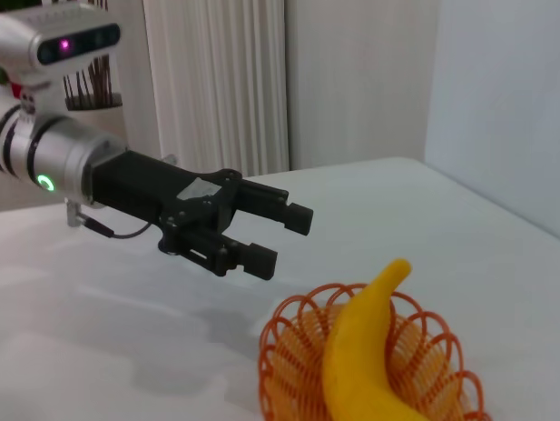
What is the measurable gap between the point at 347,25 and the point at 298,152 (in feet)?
1.938

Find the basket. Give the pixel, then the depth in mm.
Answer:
[291,357], 357 mm

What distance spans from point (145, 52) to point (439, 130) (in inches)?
48.80

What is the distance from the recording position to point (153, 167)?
0.383 metres

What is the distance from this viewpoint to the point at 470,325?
417 millimetres

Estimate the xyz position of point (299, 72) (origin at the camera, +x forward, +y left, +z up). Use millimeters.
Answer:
(1685, -61, 422)

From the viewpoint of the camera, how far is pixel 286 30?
1.750 m

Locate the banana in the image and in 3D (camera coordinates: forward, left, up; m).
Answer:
(358, 357), at (0.321, -0.046, -0.086)

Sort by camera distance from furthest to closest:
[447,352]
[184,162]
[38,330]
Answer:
[184,162] → [38,330] → [447,352]

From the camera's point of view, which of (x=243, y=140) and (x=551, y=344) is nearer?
(x=551, y=344)

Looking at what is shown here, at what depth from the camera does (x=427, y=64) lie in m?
1.033

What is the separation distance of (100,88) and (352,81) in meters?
1.336

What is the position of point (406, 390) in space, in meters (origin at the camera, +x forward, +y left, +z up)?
(0.347, -0.079, -0.113)

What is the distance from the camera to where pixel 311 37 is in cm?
154.8

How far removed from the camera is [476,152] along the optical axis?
66.2 centimetres

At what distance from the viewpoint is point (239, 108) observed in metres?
1.767

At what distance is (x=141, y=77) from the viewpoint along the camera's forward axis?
5.989ft

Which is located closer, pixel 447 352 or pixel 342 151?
pixel 447 352

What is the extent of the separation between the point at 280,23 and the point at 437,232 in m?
1.265
